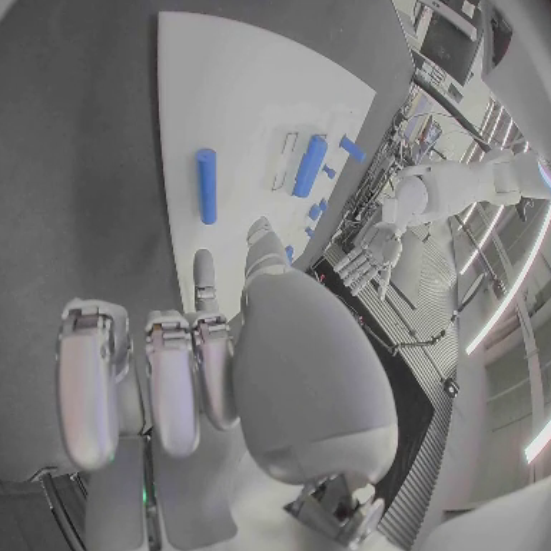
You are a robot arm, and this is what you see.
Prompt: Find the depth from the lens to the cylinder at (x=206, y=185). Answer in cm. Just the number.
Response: 12.7

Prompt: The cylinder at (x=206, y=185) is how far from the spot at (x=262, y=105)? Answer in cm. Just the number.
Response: 7.3

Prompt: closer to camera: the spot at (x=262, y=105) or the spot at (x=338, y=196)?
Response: spot at (x=262, y=105)

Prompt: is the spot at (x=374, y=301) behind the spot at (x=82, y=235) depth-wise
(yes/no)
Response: yes

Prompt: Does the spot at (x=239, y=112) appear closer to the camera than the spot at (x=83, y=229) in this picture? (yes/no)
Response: no

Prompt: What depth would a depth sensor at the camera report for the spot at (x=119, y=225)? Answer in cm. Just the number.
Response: 10.2

